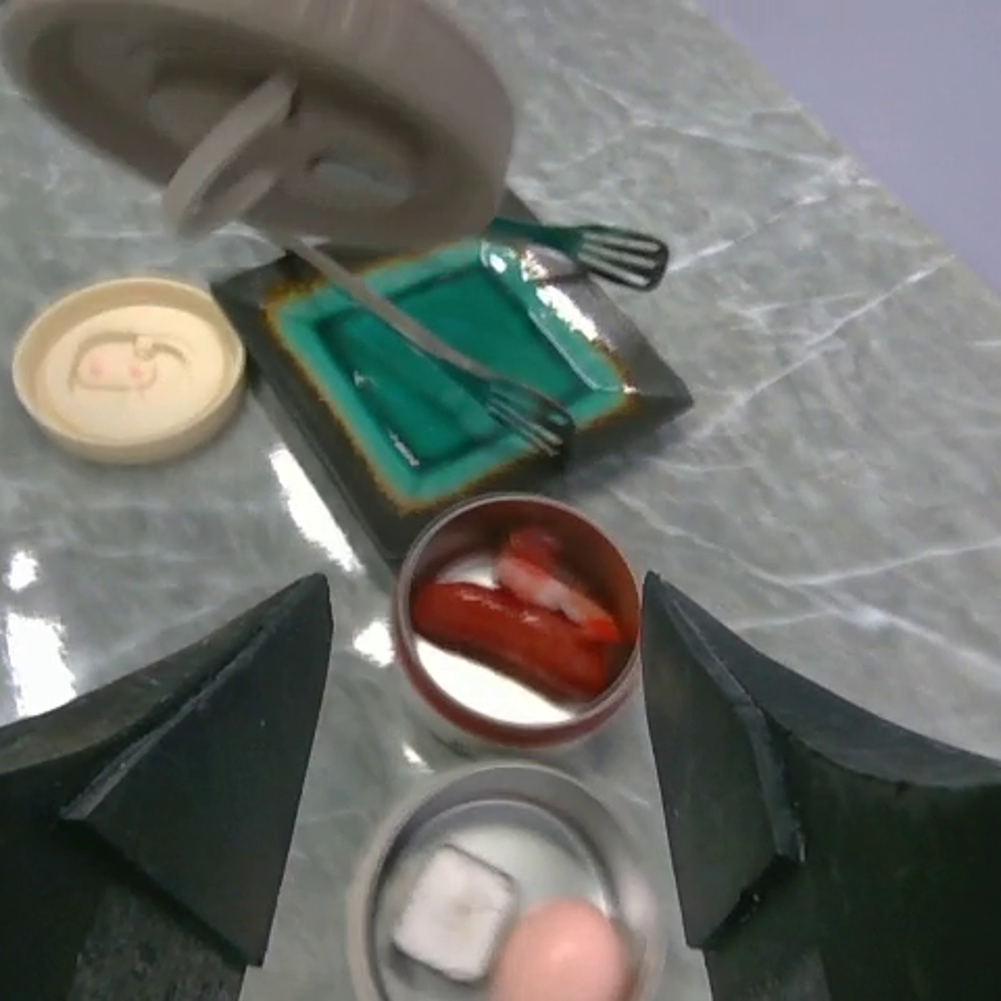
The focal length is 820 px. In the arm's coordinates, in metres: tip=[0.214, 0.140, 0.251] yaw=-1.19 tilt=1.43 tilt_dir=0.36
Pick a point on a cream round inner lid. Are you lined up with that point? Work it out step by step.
Cream round inner lid: pixel (384, 155)
Spot straight below the gripper: (425, 814)
Error right in the picture ≈ -0.026 m
Error up in the picture ≈ 0.101 m
Picture right, in the arm's axes = (cos(yaw), sin(yaw)) = (cos(-1.19), sin(-1.19)) = (0.372, -0.928)
Picture up, in the arm's axes = (-sin(yaw), cos(yaw)) = (0.928, 0.372)
Move = error right × picture right + error up × picture up = -0.026 × (0.372, -0.928) + 0.101 × (0.928, 0.372) = (0.084, 0.062) m
New position = tip + move = (0.214, 0.140) + (0.084, 0.062) = (0.298, 0.202) m
Length of the move = √(0.084² + 0.062²) = 0.104 m
Lined up (within 0.02 m)? 0.104 ≥ 0.02, so no
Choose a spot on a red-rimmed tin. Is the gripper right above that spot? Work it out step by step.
Red-rimmed tin: pixel (478, 718)
Spot straight below the gripper: (425, 814)
Error right in the picture ≈ 0.020 m
Error up in the picture ≈ 0.036 m
Picture right, in the arm's axes = (cos(yaw), sin(yaw)) = (cos(-1.19), sin(-1.19)) = (0.372, -0.928)
Picture up, in the arm's axes = (-sin(yaw), cos(yaw)) = (0.928, 0.372)
Move = error right × picture right + error up × picture up = 0.020 × (0.372, -0.928) + 0.036 × (0.928, 0.372) = (0.041, -0.005) m
New position = tip + move = (0.214, 0.140) + (0.041, -0.005) = (0.255, 0.135) m
Length of the move = √(0.041² + (-0.005)²) = 0.041 m
Lined up (within 0.02 m)? 0.041 ≥ 0.02, so no
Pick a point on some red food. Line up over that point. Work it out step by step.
Red food: pixel (524, 641)
Spot straight below the gripper: (425, 814)
Error right in the picture ≈ 0.041 m
Error up in the picture ≈ 0.078 m
Picture right, in the arm's axes = (cos(yaw), sin(yaw)) = (cos(-1.19), sin(-1.19)) = (0.372, -0.928)
Picture up, in the arm's axes = (-sin(yaw), cos(yaw)) = (0.928, 0.372)
Move = error right × picture right + error up × picture up = 0.041 × (0.372, -0.928) + 0.078 × (0.928, 0.372) = (0.088, -0.009) m
New position = tip + move = (0.214, 0.140) + (0.088, -0.009) = (0.302, 0.131) m
Length of the move = √(0.088² + (-0.009)²) = 0.088 m
Already lined up (within 0.02 m)? 0.088 ≥ 0.02, so no
